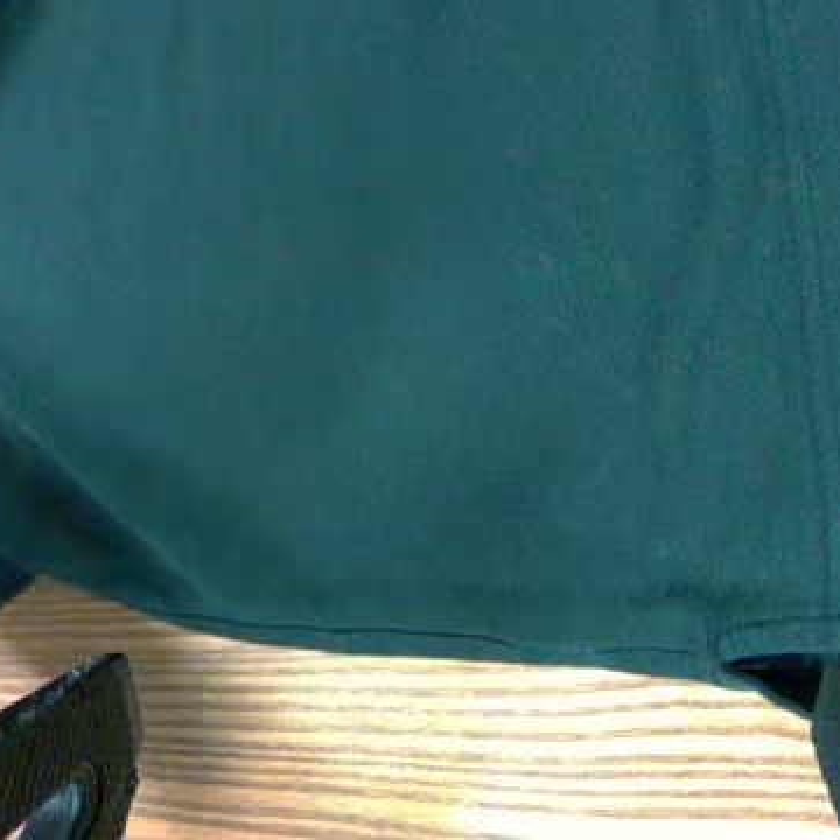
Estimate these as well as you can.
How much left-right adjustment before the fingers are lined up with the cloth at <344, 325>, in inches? left 1.9 in
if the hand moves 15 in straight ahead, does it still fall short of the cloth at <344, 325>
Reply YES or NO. NO
